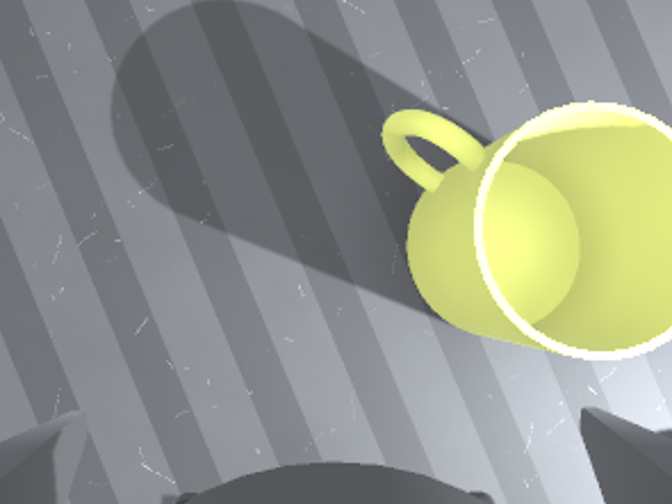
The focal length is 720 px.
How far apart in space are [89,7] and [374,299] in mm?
197

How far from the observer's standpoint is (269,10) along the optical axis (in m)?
0.351

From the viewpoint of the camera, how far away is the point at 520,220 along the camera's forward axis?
0.356m

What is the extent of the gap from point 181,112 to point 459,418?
201mm

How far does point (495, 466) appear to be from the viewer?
0.354 meters

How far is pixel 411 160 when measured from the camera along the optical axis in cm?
32.2

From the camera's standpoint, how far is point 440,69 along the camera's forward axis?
359mm

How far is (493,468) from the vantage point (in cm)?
35.4

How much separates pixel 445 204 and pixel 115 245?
6.20 inches

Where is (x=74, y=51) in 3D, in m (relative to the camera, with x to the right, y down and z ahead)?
(-0.126, -0.096, 0.340)

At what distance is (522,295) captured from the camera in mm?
355

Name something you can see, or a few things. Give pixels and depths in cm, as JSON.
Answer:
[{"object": "mug", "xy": [563, 229], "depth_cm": 35.9}]

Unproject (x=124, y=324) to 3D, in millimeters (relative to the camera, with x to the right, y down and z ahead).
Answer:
(-100, 34, 337)

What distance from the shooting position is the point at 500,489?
1.160 feet
